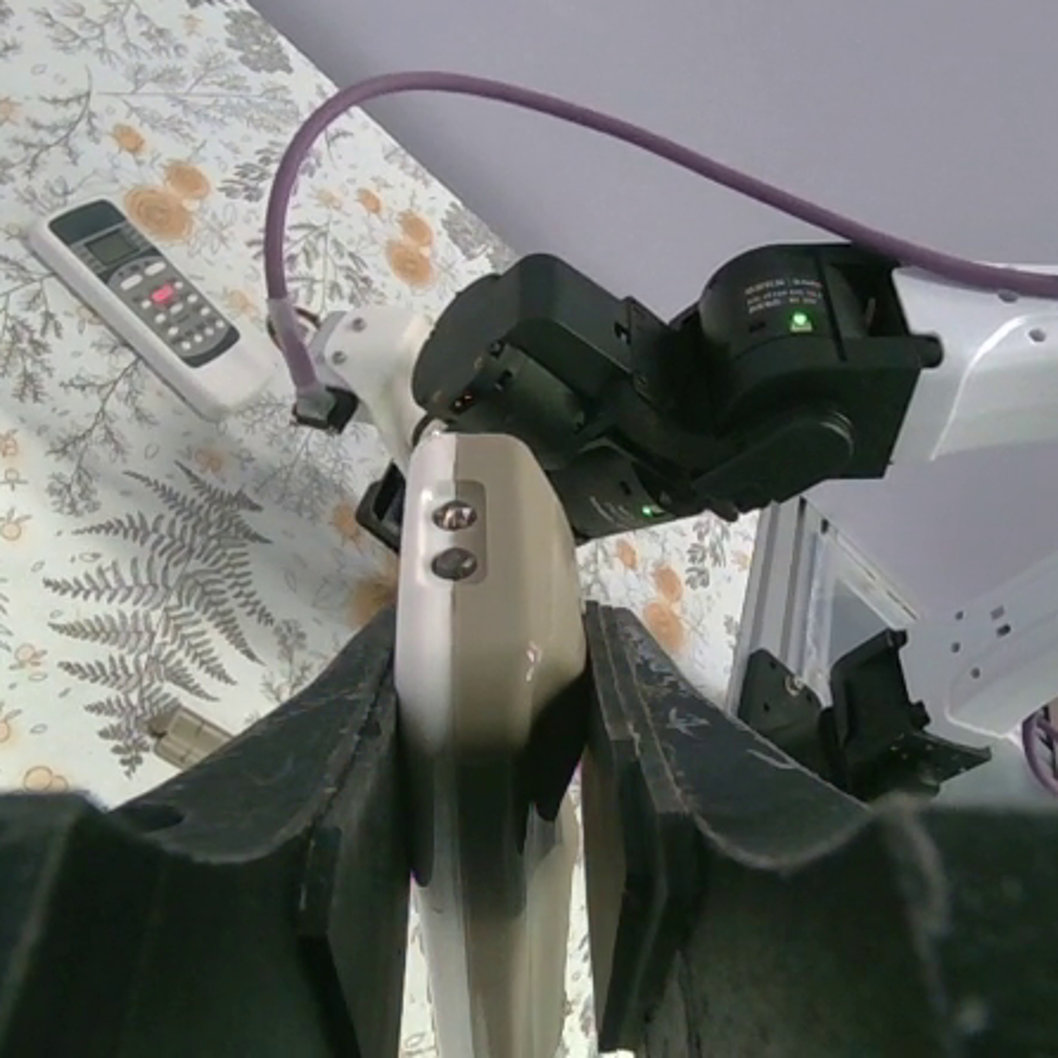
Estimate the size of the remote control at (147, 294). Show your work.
Physical size: about 13.1 cm
Edge pixels: (62, 213), (253, 395)
Size in pixels = sqrt((253 - 62)^2 + (395 - 213)^2) = 264 px
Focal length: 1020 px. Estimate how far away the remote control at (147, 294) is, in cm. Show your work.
Distance from the camera = focal length * physical size / size in pixels = 1020 * 13.1 / 264 = 50.6 cm
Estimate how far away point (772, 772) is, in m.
0.085
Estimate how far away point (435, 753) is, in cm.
10.6
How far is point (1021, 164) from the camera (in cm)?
69.2
